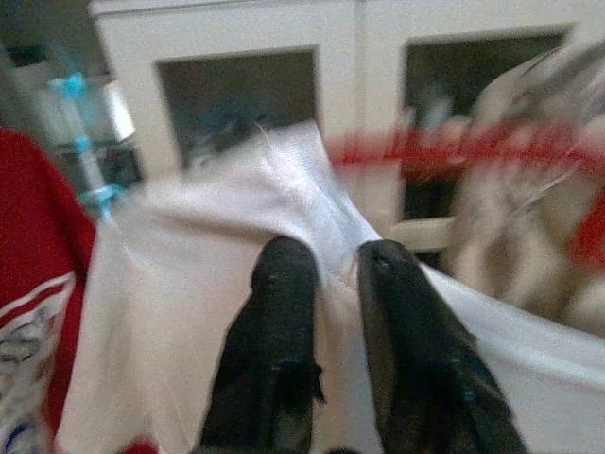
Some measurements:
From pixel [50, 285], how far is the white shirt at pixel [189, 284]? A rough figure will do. Just about 33cm.
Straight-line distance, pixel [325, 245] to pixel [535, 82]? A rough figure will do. 31cm
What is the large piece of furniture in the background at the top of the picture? A white cabinet
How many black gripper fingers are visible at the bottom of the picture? Two fingers
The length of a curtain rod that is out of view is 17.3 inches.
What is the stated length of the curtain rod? 17.3 inches
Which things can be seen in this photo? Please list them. The photo shows white cloth held by a black gripper, a red garment with white markings, beige cloth, a blurred red bar, a light blue object and a white cabinet with glass-like panels.
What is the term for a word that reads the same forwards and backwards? A word that reads the same forwards and backwards is called a palindrome.
